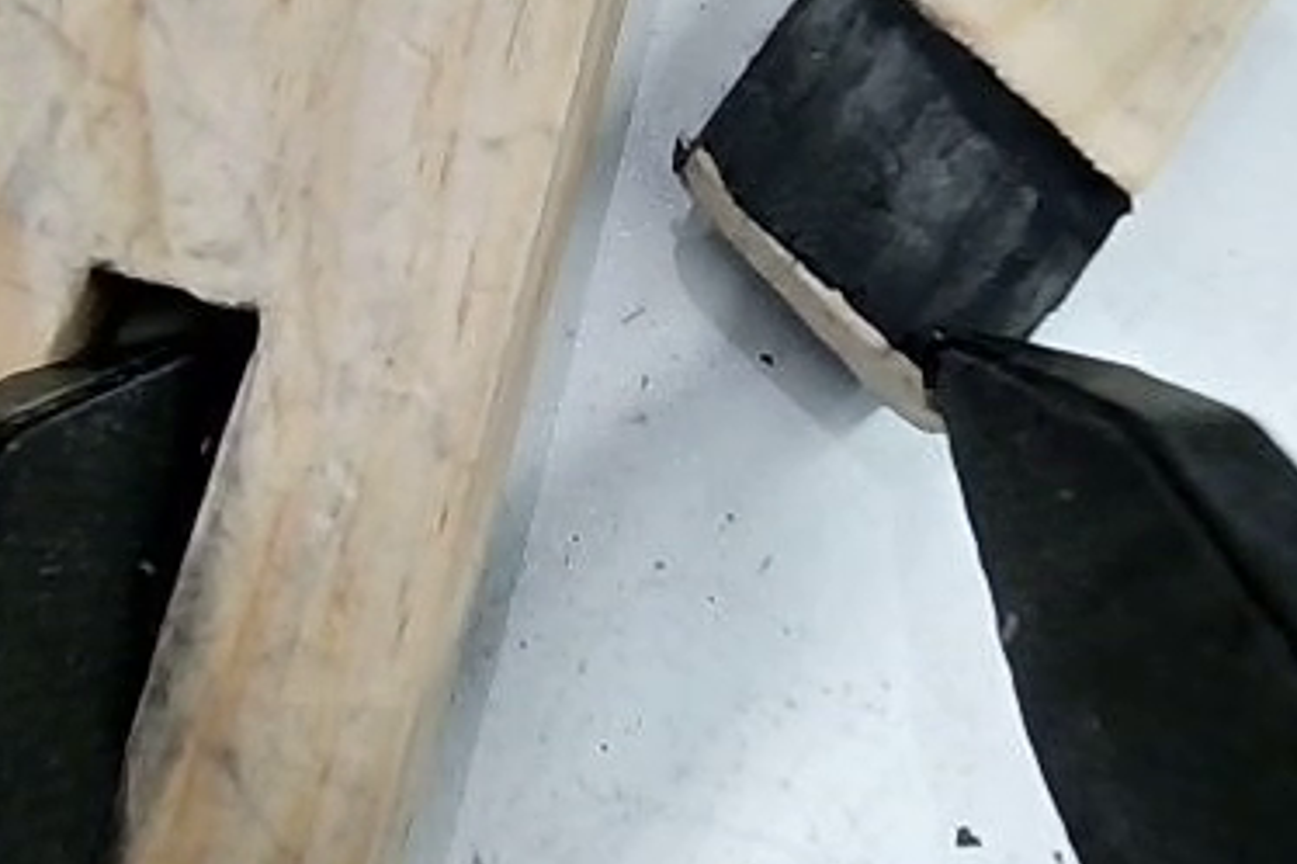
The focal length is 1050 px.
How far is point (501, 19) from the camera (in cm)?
9.4
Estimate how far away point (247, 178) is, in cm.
9.0
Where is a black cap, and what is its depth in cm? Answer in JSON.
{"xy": [924, 185], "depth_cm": 9.6}
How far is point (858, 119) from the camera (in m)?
0.097
